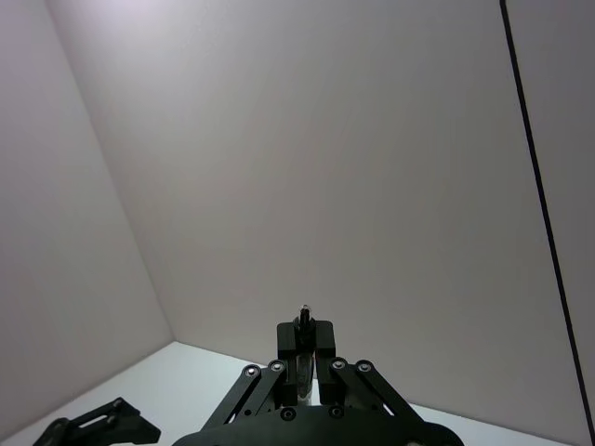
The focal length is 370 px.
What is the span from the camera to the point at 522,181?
0.345m

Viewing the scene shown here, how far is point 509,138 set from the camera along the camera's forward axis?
34.0 centimetres

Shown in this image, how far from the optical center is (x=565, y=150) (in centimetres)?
31.5

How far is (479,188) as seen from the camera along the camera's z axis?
374 millimetres

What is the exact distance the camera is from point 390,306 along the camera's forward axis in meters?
0.502

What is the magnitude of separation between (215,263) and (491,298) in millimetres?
522

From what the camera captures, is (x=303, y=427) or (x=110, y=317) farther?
(x=110, y=317)

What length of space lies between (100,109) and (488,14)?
836 millimetres

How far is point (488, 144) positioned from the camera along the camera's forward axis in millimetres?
354

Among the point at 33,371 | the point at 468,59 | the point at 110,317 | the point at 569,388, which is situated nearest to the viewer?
the point at 468,59

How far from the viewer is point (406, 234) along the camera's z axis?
44.8 cm

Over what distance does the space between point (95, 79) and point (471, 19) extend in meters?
0.801

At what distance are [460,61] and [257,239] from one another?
41.2cm

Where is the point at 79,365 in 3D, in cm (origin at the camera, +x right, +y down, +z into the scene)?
(-47.4, 31.2, 79.4)

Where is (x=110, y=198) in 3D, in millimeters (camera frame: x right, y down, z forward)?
(-438, -59, 859)

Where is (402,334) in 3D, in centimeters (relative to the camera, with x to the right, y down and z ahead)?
(14.7, 15.5, 50.6)

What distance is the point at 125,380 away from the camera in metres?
0.840

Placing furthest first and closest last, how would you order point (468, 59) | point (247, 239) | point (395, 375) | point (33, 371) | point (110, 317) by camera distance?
point (110, 317) → point (33, 371) → point (247, 239) → point (395, 375) → point (468, 59)

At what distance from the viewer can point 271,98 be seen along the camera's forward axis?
51.5 cm

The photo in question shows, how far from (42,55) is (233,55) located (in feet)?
1.679

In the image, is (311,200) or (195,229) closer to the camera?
(311,200)

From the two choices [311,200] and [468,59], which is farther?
[311,200]

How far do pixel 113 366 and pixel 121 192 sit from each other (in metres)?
0.425
